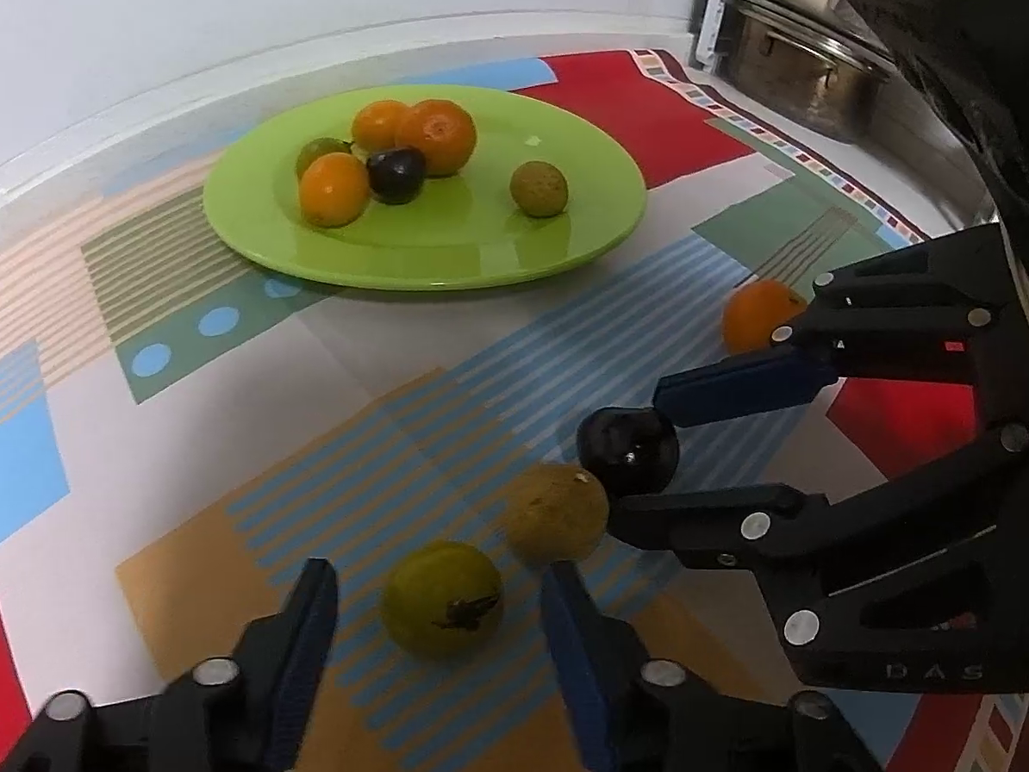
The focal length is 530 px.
How far does the orange at [437, 127] lie from the point of view of this shot? In centimetres, please. Reply in plain English.
Approximately 22.3 cm.
For my lab report, what is the width of the yellow-green fruit at [442, 598]? In centimetres, please. Reply in plain English.
Looks like 2.9 cm.
Tell me the distance from the viewpoint to the green plate. In centimetres, please. Reply in plain English.
It's about 21.7 cm away.
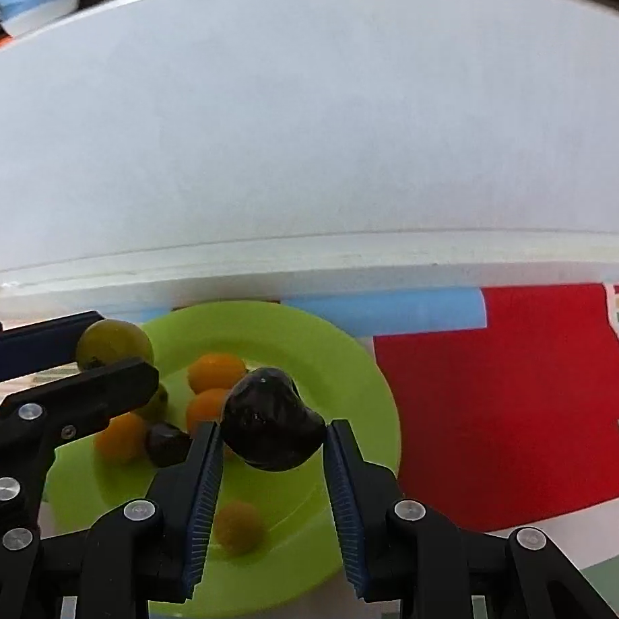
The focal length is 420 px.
How far does the dark glossy fruit at [268, 427] lie from the point of view of this shot? In centimetres, please. Reply in plain English.
Approximately 11.3 cm.
For my lab report, what is the width of the dark glossy fruit at [268, 427]? In centimetres, please. Reply in plain English.
Looks like 2.4 cm.
Tell me the distance from the viewpoint to the orange at [216, 369]. In centimetres, please. Reply in plain English.
It's about 25.1 cm away.
